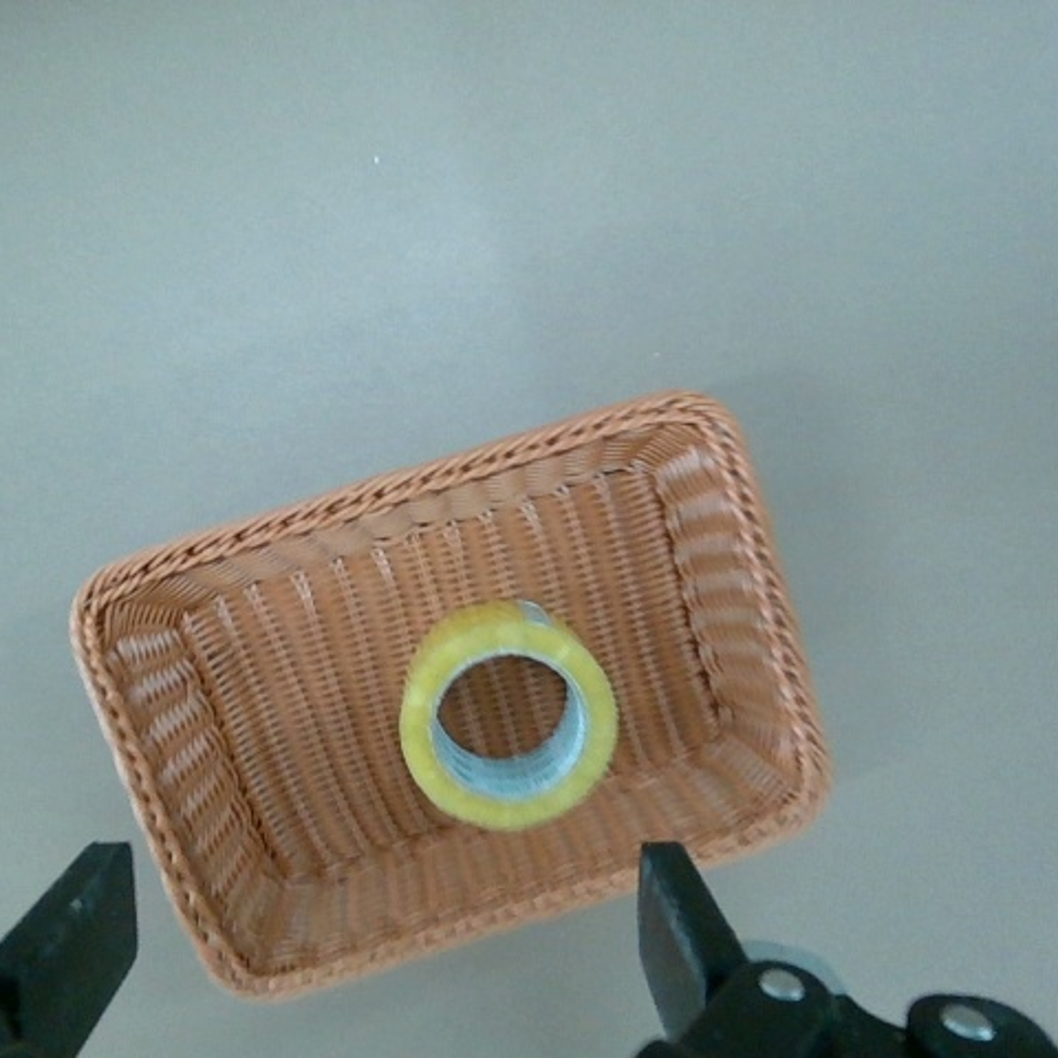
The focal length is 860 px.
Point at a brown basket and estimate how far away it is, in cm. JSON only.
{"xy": [243, 649], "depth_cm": 47.4}
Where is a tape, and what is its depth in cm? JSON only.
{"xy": [521, 792], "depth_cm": 44.5}
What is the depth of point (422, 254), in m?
0.455
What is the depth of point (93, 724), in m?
0.478
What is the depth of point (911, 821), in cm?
50.6
